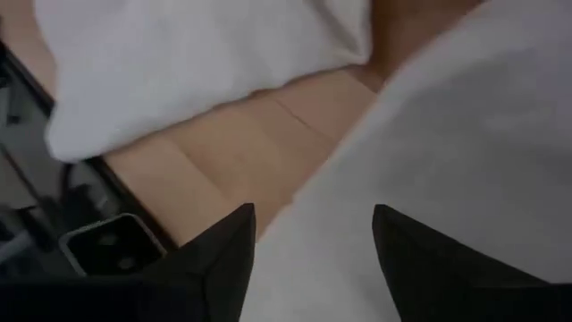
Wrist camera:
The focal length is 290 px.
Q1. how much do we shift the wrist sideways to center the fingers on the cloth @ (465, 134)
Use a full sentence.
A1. The side-to-side move that centers the gripper on the cloth @ (465, 134) is 2.2 in right.

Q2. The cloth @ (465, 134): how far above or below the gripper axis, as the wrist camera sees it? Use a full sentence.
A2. Measured in the wrist cam image, the cloth @ (465, 134)'s vertical distance from the end effector's aim line is 1.1 in up.

